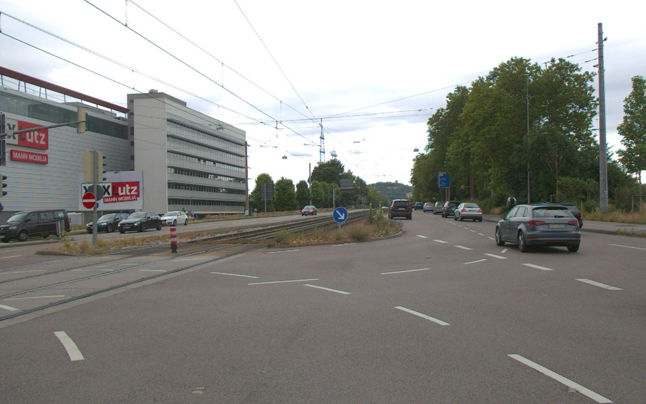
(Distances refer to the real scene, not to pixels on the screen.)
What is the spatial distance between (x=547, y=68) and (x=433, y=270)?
49.6 metres

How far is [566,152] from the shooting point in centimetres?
4978

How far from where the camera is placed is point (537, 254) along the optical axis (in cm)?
1704

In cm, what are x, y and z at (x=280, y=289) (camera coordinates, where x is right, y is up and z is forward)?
(-75, -147, 1073)

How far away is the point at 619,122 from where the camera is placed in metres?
36.1

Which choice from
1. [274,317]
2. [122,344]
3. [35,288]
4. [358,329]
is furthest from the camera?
[35,288]

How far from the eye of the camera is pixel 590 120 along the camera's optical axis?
192 ft

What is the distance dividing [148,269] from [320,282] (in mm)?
5031

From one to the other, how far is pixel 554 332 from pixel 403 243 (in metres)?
14.4

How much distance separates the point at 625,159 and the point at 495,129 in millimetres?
20366

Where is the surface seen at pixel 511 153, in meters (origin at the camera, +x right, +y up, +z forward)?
(17.96, 4.39, 57.49)

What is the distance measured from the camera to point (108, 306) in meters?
9.10

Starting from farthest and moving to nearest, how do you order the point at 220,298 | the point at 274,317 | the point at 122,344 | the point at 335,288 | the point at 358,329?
the point at 335,288
the point at 220,298
the point at 274,317
the point at 358,329
the point at 122,344

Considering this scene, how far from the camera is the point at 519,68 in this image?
54956mm

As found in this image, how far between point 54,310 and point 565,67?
53.0m

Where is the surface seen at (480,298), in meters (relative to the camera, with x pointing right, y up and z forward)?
(2.48, -1.45, 9.52)

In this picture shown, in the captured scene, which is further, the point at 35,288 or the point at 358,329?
the point at 35,288

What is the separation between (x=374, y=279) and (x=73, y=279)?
635 cm

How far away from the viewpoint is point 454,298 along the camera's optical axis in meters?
9.53

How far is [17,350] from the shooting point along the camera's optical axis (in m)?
6.48

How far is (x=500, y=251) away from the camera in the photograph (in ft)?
60.0

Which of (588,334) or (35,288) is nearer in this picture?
(588,334)

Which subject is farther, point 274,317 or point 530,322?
point 274,317
